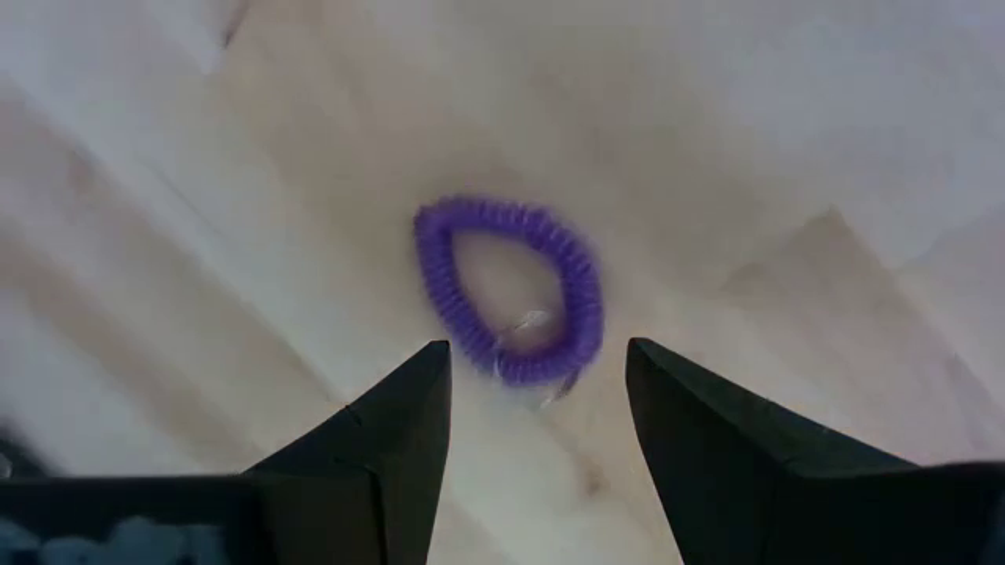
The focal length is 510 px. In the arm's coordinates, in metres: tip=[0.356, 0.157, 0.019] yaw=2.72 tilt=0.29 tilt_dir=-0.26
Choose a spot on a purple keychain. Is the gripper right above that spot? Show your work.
Purple keychain: pixel (525, 225)
Where the gripper would land: (568, 319)
Error right in the picture ≈ -0.012 m
Error up in the picture ≈ 0.023 m
Picture right, in the arm's axes = (cos(yaw), sin(yaw)) = (cos(2.72), sin(2.72)) = (-0.912, 0.409)
Picture up, in the arm's axes = (-sin(yaw), cos(yaw)) = (-0.409, -0.912)
Move = error right × picture right + error up × picture up = -0.012 × (-0.912, 0.409) + 0.023 × (-0.409, -0.912) = (0.002, -0.026) m
New position = tip + move = (0.356, 0.157) + (0.002, -0.026) = (0.358, 0.131) m
Length of the move = √(0.002² + (-0.026)²) = 0.026 m
Lined up (within 0.02 m)? 0.026 ≥ 0.02, so no
